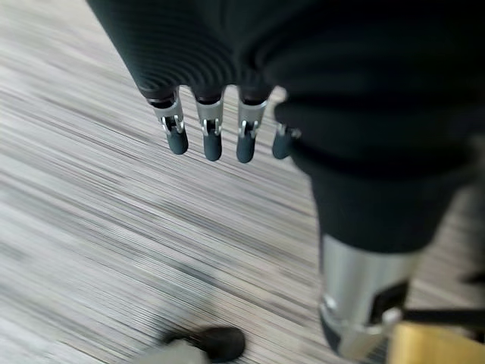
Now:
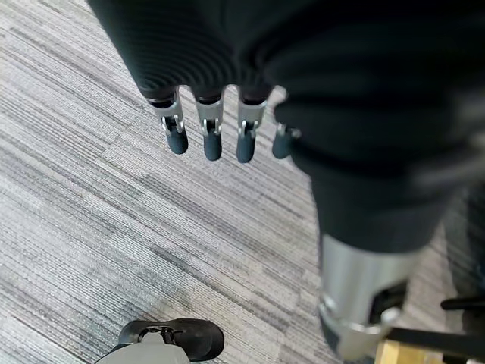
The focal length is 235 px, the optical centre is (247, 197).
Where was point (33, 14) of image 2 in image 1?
[42, 74]
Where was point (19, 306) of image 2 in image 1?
[61, 331]
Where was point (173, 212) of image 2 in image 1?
[189, 230]
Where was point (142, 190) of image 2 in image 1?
[158, 214]
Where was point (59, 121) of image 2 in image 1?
[78, 164]
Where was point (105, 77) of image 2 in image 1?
[112, 119]
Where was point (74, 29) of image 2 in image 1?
[80, 81]
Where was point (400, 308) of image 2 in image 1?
on the gripper
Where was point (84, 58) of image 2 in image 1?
[92, 105]
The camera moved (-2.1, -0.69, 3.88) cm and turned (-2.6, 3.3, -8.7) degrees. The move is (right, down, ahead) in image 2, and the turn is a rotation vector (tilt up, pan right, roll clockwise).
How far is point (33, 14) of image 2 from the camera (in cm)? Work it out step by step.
Match in image 1: (42, 74)
Lens distortion: too large to triangulate
Depth by eye ≈ 57.9 cm
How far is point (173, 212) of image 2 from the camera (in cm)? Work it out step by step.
Match in image 1: (189, 230)
Lens distortion: small
Corrected for the turn = (189, 230) rotated by (2.6, -3.3, 8.7) degrees = (171, 209)
Disparity in y = 209 - 212 = -3 px, too small to triangulate
Depth by eye ≈ 50.4 cm
